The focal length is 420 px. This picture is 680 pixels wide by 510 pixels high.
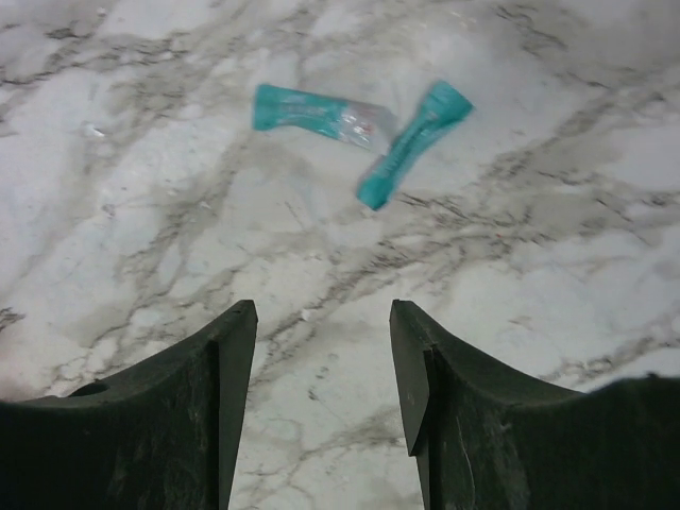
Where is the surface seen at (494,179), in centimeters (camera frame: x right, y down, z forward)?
(8.5, -4.3, 23.3)

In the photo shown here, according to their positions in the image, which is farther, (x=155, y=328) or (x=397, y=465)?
(x=397, y=465)

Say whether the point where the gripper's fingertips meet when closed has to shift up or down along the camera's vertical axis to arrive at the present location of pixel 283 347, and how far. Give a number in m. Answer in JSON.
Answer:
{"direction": "down", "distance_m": 0.042}

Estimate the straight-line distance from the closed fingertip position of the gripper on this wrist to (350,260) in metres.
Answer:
0.107

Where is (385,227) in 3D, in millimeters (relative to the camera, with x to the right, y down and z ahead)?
(25, -17, 245)

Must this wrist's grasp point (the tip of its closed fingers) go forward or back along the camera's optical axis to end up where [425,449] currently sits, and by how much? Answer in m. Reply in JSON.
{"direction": "back", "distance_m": 0.053}

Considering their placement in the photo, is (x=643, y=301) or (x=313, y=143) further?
(x=643, y=301)

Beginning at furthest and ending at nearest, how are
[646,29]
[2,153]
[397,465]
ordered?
[397,465] > [2,153] > [646,29]

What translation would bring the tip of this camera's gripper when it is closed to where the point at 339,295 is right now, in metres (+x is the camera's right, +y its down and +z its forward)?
(0.005, 0.006, 0.114)

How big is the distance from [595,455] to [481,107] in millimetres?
210

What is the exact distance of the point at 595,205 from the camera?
0.238m

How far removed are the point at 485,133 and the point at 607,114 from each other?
0.064m

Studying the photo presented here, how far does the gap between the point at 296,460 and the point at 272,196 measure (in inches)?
8.10

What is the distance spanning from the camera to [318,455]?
0.315 metres

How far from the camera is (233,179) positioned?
0.236 m

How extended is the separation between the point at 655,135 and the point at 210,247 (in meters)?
0.256

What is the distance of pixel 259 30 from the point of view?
207 mm

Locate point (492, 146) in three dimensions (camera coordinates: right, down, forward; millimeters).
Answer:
(82, -60, 226)

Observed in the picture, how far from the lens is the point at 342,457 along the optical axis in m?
0.316

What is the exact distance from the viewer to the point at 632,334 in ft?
0.883

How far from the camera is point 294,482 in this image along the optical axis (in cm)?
32.7

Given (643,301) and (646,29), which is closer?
(646,29)

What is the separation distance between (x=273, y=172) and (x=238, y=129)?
0.029m

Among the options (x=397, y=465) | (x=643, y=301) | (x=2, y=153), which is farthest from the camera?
(x=397, y=465)

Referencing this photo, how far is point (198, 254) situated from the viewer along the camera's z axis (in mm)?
255

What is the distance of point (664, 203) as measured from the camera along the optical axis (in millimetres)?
236

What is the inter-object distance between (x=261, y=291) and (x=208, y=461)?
0.172 m
